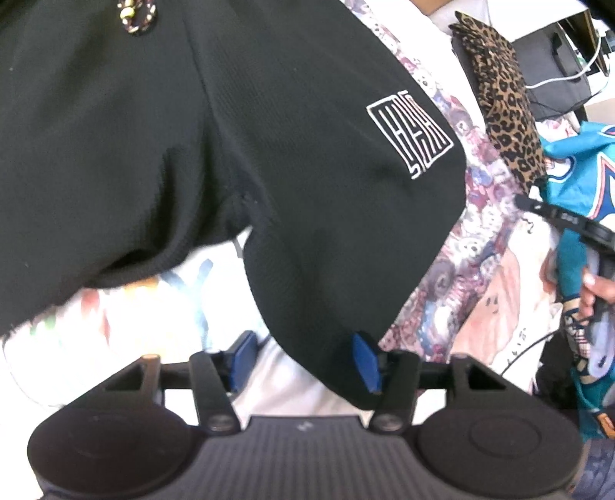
[request] Estimate the camera's range to pixel 504,225. No need to be exact.
[reply] 10 in.
[request] I need to know which is nearer the camera, pixel 452,84 or pixel 107,401.
[reply] Pixel 107,401.
[request] How far is pixel 270,376 from where the picture was taken? No need to be exact.
[reply] 6 in.
[request] For this image, is the camera closer to pixel 255,343 or not, when compared with pixel 489,222?
[reply] Yes.
